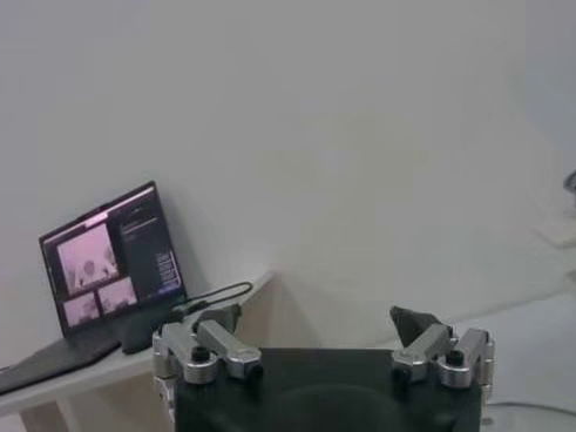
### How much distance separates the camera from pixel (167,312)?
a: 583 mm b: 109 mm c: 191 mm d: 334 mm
a

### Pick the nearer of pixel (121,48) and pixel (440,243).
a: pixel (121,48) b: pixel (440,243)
b

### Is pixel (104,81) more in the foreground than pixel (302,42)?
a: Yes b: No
b

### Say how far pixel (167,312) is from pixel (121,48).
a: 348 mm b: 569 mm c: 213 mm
b

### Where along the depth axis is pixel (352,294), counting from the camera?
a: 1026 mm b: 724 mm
b

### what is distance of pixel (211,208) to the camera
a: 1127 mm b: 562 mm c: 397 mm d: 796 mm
d

